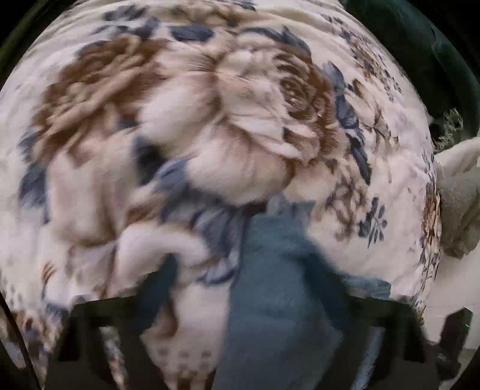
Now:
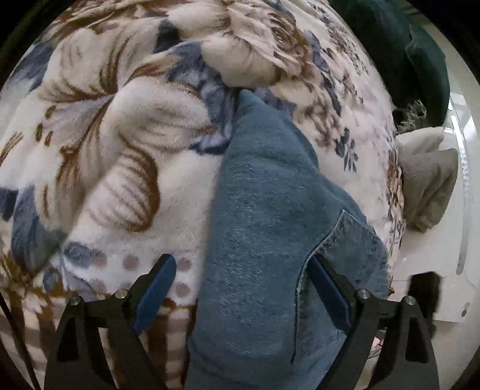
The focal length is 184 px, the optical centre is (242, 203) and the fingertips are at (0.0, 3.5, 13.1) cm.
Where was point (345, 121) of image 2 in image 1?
[375, 185]
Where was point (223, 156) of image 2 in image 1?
[229, 284]
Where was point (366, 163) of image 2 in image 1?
[397, 221]
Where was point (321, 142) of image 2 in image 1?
[341, 235]
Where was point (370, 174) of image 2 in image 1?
[402, 229]
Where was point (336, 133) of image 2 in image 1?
[361, 214]
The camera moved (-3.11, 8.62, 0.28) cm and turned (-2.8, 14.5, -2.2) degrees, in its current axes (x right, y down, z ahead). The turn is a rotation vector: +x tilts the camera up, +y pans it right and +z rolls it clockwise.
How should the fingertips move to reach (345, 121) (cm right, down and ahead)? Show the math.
Match in image 1: (375, 185)
Lens distortion: too large to triangulate
Estimated depth ≈ 20.3 cm
Right of the camera ≈ 14.1 cm
Down from the camera ≈ -11.2 cm
Offset = (right, down, depth) - fingertips = (14.1, -11.2, 20.3) - (0.0, 3.5, 13.1) = (14.1, -14.7, 7.2) cm
Between the fingers? no
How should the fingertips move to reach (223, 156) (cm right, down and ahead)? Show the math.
Match in image 1: (229, 284)
Lens distortion: too large to triangulate
Estimated depth ≈ 11.7 cm
Right of the camera = (x - centre x) * depth / focal length = (223 - 242) * 11.7 / 184 = -1.2 cm
Down from the camera = (y - centre y) * depth / focal length = (156 - 203) * 11.7 / 184 = -3.0 cm
Offset = (right, down, depth) - fingertips = (-1.2, -3.0, 11.7) - (0.0, 3.5, 13.1) = (-1.2, -6.5, -1.4) cm
Between the fingers? no
